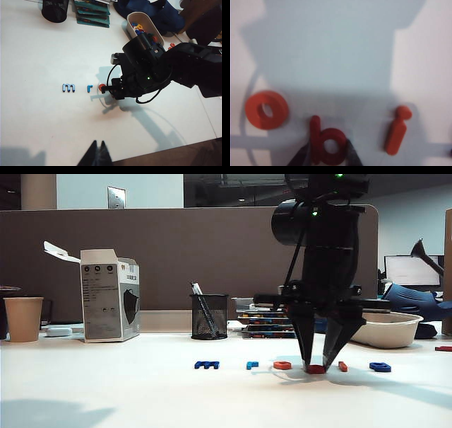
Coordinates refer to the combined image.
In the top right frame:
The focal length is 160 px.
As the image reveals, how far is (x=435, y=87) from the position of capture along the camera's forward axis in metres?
0.09

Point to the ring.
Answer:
(266, 109)

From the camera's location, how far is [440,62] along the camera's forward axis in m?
0.09

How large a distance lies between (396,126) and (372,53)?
4.5 centimetres

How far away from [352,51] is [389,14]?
0.085 ft

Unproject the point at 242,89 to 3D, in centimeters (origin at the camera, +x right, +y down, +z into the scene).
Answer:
(-6.0, 0.4, 9.4)

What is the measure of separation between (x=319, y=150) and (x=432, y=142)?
7.0 centimetres

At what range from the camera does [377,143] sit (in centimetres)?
10.0

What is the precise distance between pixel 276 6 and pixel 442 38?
0.09m

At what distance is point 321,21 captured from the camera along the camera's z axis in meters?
0.08

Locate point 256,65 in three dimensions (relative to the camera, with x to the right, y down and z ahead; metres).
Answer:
(-0.049, -0.010, 0.090)

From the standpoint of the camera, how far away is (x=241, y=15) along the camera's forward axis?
83mm

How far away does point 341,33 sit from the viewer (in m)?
0.08

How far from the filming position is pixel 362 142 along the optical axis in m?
0.10

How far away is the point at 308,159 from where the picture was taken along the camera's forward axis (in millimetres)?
88
